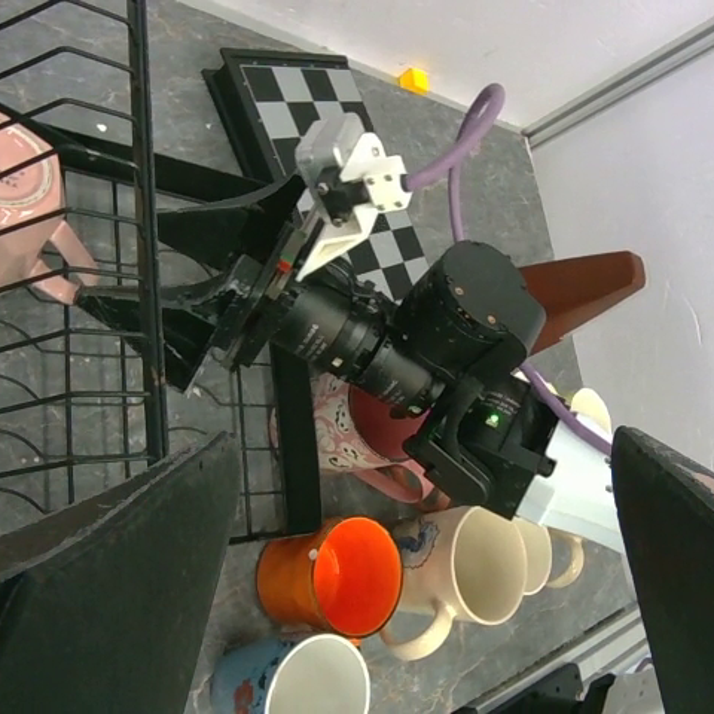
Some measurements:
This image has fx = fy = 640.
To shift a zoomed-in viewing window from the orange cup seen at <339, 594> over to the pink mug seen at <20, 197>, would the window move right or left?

left

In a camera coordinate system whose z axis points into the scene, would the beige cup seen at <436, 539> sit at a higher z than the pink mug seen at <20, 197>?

yes

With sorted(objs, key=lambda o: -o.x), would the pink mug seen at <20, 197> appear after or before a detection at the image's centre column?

after

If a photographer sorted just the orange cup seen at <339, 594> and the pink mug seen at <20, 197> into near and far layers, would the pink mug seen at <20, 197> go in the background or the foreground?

the foreground

